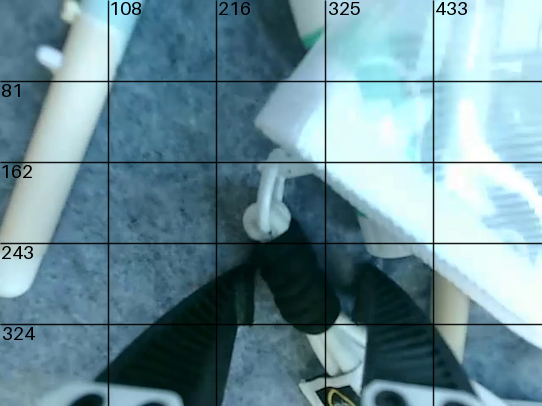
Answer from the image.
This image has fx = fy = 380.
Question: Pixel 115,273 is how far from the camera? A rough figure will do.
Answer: Roughly 5 inches from the viewpoint.

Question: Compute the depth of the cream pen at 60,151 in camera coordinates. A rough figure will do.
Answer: Approximately 4 inches.

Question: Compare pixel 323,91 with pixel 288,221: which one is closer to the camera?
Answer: Pixel 323,91.

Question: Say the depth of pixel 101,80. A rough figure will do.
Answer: It's 4 inches away.

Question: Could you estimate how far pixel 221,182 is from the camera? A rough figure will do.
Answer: Close to 4 inches.

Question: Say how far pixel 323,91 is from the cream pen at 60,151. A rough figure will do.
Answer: Just about 3 inches.

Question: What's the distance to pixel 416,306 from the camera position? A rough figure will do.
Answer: It's 4 inches away.

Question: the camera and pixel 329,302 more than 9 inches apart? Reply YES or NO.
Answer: NO

